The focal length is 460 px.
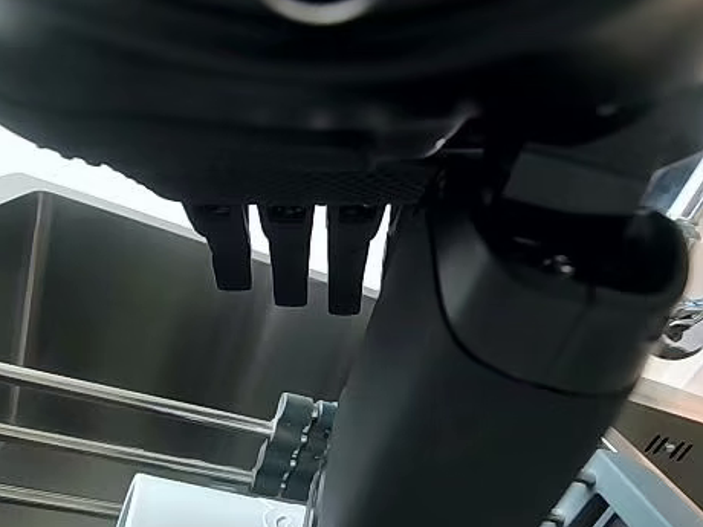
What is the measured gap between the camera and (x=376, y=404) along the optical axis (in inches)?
2.63

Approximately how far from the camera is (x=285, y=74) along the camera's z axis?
4.8 cm

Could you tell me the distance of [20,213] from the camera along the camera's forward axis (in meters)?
0.271

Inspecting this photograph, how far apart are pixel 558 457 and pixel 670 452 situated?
1.533 feet

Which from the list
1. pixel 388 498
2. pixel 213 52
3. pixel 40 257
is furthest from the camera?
pixel 40 257

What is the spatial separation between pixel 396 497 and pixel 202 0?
0.067 metres

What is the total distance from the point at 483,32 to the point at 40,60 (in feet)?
0.146

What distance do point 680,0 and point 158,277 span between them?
335 mm

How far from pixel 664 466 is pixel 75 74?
20.98 inches

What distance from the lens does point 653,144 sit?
0.183ft

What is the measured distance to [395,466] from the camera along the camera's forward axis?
6.5 cm

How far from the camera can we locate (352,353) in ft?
1.225

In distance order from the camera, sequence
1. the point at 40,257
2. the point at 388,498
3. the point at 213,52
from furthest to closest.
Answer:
the point at 40,257 > the point at 388,498 > the point at 213,52

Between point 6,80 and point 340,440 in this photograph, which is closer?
point 6,80

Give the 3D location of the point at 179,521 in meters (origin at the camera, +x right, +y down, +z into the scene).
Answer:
(-0.048, 0.072, 0.123)

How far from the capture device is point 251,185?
0.075m

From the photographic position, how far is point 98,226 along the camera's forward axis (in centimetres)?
31.3

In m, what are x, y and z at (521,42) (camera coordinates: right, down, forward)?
(0.016, -0.021, 0.046)

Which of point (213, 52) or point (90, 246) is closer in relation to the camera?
point (213, 52)

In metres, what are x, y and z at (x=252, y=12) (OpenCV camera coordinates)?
(-0.009, -0.023, 0.044)

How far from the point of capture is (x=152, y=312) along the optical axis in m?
0.335

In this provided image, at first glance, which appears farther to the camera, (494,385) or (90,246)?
(90,246)
